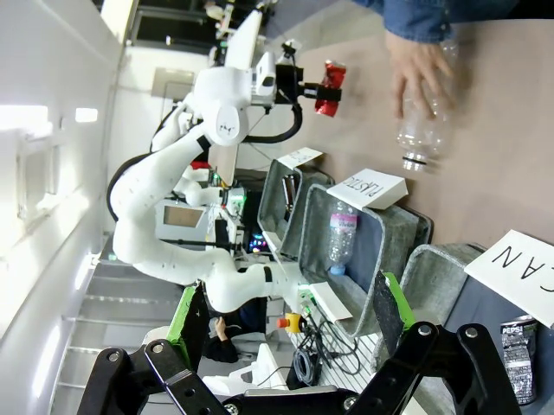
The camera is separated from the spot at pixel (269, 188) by 40.8 inches.
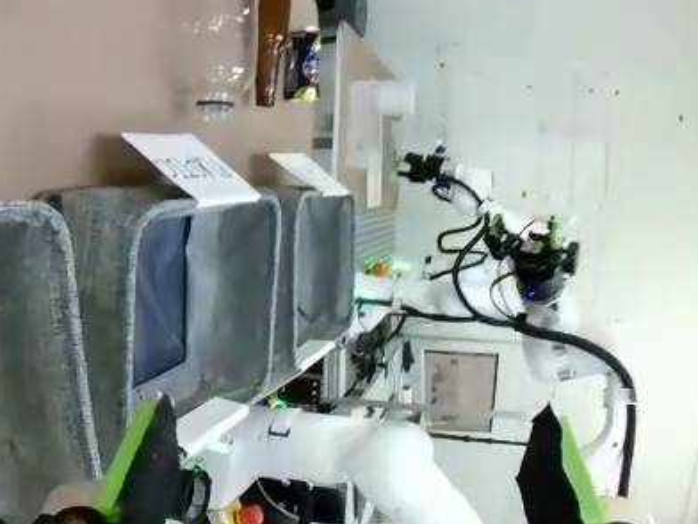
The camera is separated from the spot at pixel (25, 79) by 16.6 inches.
